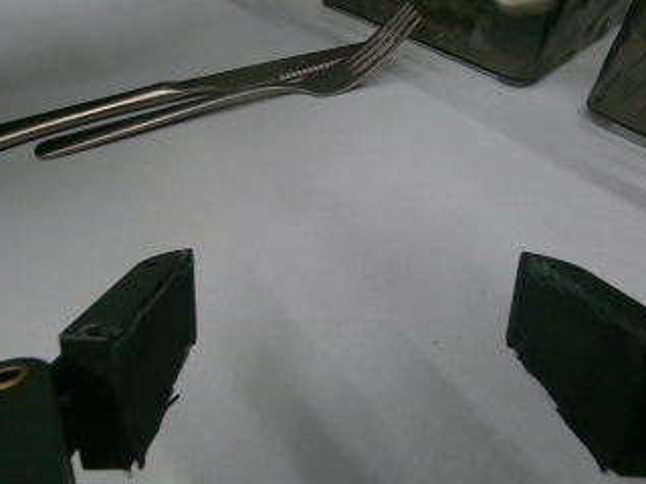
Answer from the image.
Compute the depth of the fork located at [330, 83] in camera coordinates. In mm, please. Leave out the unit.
214
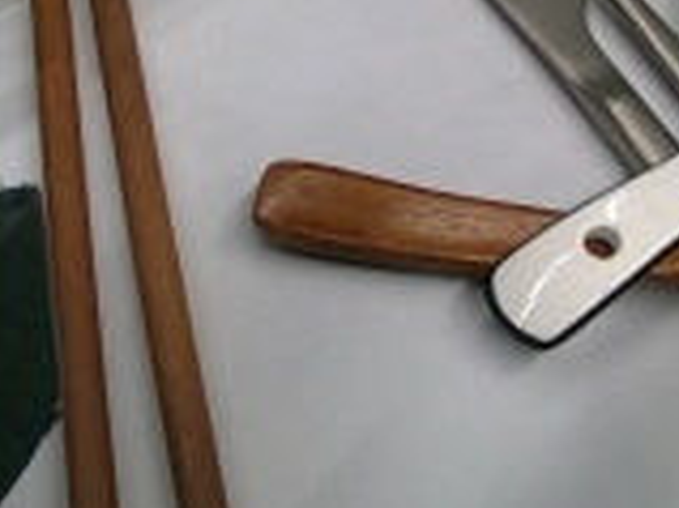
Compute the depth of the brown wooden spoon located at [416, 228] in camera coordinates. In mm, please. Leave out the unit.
164
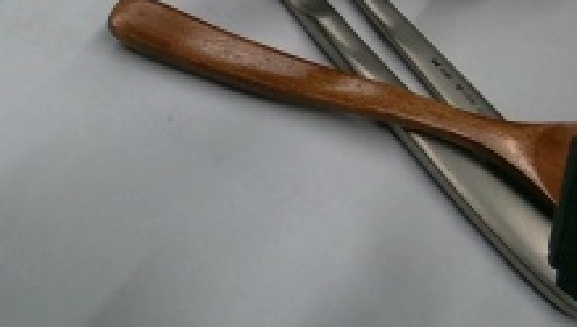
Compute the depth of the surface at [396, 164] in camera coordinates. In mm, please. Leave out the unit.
161
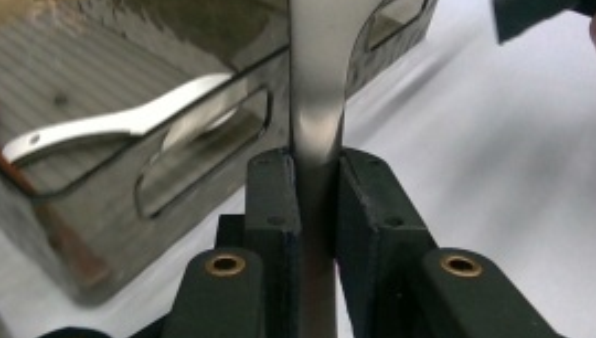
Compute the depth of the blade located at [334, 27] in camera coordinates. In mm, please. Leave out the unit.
94
